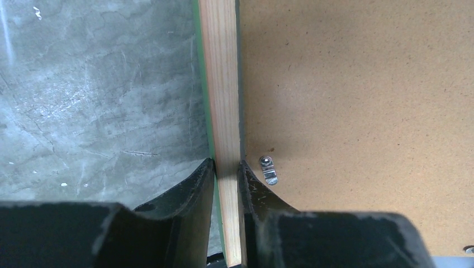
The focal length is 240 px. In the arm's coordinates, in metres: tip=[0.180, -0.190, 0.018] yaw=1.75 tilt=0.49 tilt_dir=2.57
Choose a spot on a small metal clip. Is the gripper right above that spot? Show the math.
Small metal clip: pixel (267, 166)
Spot straight below the gripper: (226, 163)
Gap right in the image ≈ 0.035 m
Gap up in the image ≈ -0.020 m
Image right, in the arm's axes = (cos(yaw), sin(yaw)) = (cos(1.75), sin(1.75)) = (-0.178, 0.984)
Image up, in the arm's axes = (-sin(yaw), cos(yaw)) = (-0.984, -0.178)
Move = gap right * image right + gap up * image up = 0.035 * (-0.178, 0.984) + (-0.020) * (-0.984, -0.178) = (0.013, 0.038) m
Goal = tip + move = (0.180, -0.190) + (0.013, 0.038) = (0.193, -0.152) m
Distance to move = sqrt(0.013^2 + 0.038^2) = 0.040 m
Lined up (within 0.02 m)? 0.040 >= 0.02, so no
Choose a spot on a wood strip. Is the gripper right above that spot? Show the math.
Wood strip: pixel (222, 132)
Spot straight below the gripper: (226, 163)
Gap right in the image ≈ -0.004 m
Gap up in the image ≈ 0.025 m
Image right, in the arm's axes = (cos(yaw), sin(yaw)) = (cos(1.75), sin(1.75)) = (-0.178, 0.984)
Image up, in the arm's axes = (-sin(yaw), cos(yaw)) = (-0.984, -0.178)
Move = gap right * image right + gap up * image up = -0.004 * (-0.178, 0.984) + 0.025 * (-0.984, -0.178) = (-0.024, -0.008) m
Goal = tip + move = (0.180, -0.190) + (-0.024, -0.008) = (0.156, -0.198) m
Distance to move = sqrt((-0.024)^2 + (-0.008)^2) = 0.025 m
Lined up (within 0.02 m)? 0.025 >= 0.02, so no
